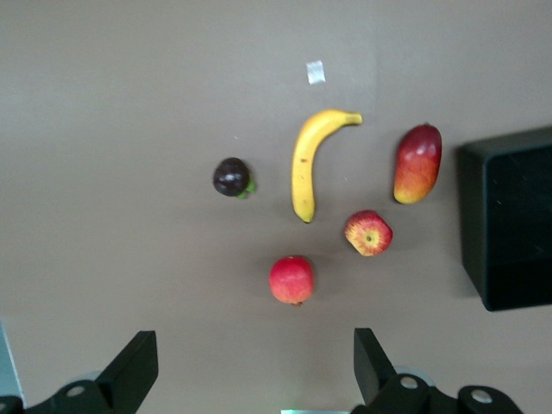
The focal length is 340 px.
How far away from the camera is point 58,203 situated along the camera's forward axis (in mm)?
620

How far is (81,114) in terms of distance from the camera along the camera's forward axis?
0.57m

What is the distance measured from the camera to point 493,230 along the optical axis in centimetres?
55.0

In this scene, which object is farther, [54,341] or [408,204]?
[54,341]

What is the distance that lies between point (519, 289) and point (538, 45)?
36.2 centimetres

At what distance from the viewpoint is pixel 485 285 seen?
487 millimetres

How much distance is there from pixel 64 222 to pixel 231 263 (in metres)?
0.33

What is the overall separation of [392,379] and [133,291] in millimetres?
636

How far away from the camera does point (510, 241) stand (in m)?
0.55

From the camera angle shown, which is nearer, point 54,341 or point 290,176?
point 290,176

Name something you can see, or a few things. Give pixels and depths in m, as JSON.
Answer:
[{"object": "banana", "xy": [310, 159], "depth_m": 0.522}]

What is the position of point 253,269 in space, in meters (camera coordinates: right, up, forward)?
(-0.047, -0.107, 0.611)

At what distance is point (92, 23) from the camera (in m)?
0.53

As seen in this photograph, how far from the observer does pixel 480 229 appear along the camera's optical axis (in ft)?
1.54

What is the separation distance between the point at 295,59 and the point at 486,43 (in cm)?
28.0

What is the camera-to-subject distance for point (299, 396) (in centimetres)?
66.8

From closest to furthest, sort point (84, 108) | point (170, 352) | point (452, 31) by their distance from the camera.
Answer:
1. point (452, 31)
2. point (84, 108)
3. point (170, 352)

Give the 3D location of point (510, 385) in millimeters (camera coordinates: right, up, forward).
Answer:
(428, -323, 614)
